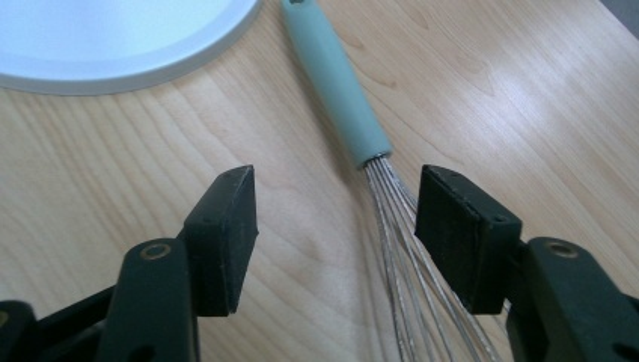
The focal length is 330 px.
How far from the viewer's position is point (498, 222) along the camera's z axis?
0.072m

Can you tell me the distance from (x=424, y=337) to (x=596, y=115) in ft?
0.735

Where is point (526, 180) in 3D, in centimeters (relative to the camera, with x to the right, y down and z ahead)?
(13.8, 0.0, 21.6)

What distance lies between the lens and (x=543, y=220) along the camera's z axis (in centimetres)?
20.9

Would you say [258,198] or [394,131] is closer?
[258,198]

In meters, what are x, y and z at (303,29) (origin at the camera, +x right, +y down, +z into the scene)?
(-0.008, -0.086, 0.185)

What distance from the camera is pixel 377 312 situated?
0.166 m

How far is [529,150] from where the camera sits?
224 millimetres

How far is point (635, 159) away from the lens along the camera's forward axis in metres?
0.248

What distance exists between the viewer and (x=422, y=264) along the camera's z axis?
0.571 feet

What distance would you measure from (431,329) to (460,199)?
11.7 cm

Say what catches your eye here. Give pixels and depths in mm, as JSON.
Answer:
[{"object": "whisk", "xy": [339, 98], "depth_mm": 173}]

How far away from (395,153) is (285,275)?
9.6cm

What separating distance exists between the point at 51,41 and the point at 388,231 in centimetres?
19.0

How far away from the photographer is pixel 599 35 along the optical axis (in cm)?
28.4

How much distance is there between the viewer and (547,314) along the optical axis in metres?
0.058

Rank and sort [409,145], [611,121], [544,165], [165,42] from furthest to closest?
[611,121] → [544,165] → [409,145] → [165,42]

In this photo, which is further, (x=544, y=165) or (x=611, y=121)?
(x=611, y=121)
